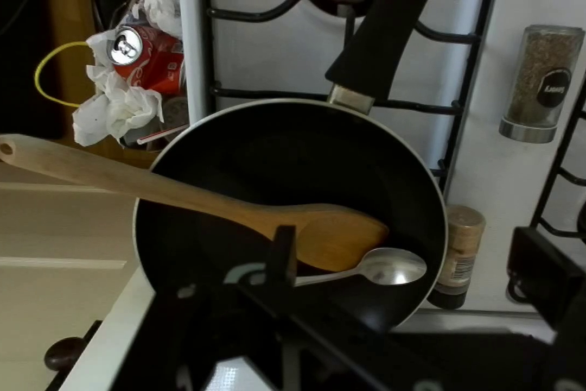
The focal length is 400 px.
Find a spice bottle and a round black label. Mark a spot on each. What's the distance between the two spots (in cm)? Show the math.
Spice bottle: at (551, 42), depth ≈ 30.8 cm
Round black label: at (553, 88), depth ≈ 31.8 cm
Offset across the image ≈ 3.4 cm
Depth offset = 31.8 − 30.8 = 1.0 cm
Distance = √(offset across the image² + depth offset²) = √(3.4² + 1.0²) = 3.5 cm
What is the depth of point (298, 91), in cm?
37.2
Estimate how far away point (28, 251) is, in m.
0.924
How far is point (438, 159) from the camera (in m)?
0.403
